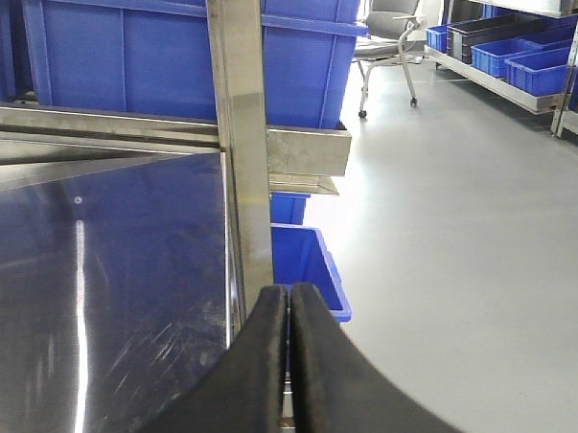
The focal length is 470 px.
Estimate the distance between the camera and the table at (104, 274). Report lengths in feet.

1.3 feet.

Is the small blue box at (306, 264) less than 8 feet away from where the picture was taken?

Yes.

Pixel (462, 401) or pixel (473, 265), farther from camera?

Pixel (473, 265).

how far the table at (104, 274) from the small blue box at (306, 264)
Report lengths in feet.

3.0 feet.

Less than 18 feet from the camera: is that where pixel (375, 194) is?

Yes.

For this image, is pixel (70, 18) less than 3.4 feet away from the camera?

Yes.

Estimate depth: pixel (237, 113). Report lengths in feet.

2.0 feet.

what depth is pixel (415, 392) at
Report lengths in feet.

4.2 feet.

